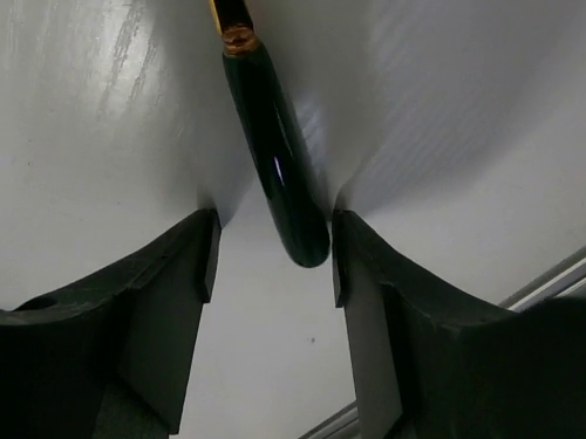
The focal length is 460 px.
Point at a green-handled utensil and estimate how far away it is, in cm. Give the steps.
Position in the image: (277, 148)
Endpoints: (227, 81), (272, 66)
Span in pixels = sqrt((272 - 227)^2 + (81 - 66)^2) = 47 px
True span ≈ 1.1 cm
Depth = focal length * true span / span in pixels = 460 * 1.1 / 47 = 10.8 cm
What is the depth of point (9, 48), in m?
0.105
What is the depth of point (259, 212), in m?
0.147
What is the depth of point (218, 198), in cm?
14.2
